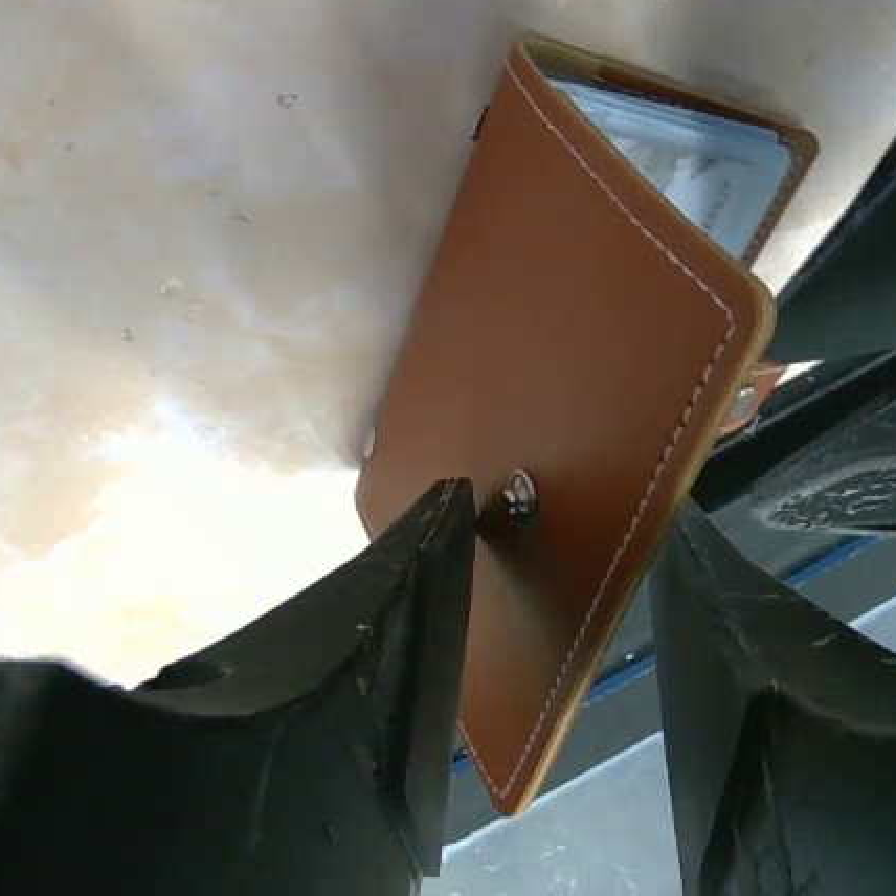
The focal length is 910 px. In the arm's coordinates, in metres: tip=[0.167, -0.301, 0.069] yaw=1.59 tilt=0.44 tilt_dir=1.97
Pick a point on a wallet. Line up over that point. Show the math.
Wallet: pixel (593, 319)
Going straight down, the gripper lands at: (555, 511)
Error right in the picture ≈ 0.007 m
Error up in the picture ≈ 0.036 m
Picture right, in the arm's axes = (cos(yaw), sin(yaw)) = (cos(1.59), sin(1.59)) = (-0.019, 1.000)
Picture up, in the arm's axes = (-sin(yaw), cos(yaw)) = (-1.000, -0.019)
Move = error right × picture right + error up × picture up = 0.007 × (-0.019, 1.000) + 0.036 × (-1.000, -0.019) = (-0.036, 0.006) m
New position = tip + move = (0.167, -0.301) + (-0.036, 0.006) = (0.131, -0.295) m
Length of the move = √((-0.036)² + 0.006²) = 0.036 m
Already lined up (within 0.02 m)? 0.036 ≥ 0.02, so no
